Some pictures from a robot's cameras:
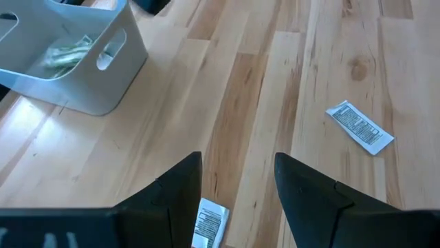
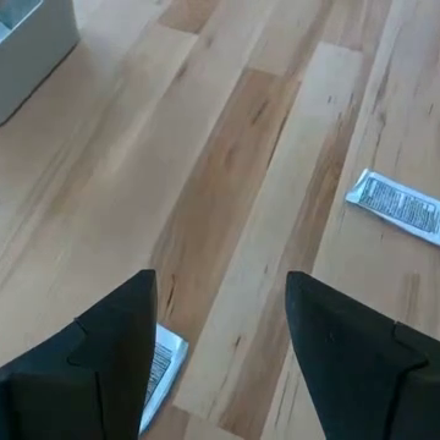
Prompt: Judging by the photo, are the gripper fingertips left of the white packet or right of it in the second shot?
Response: left

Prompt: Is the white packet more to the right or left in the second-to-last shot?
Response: right

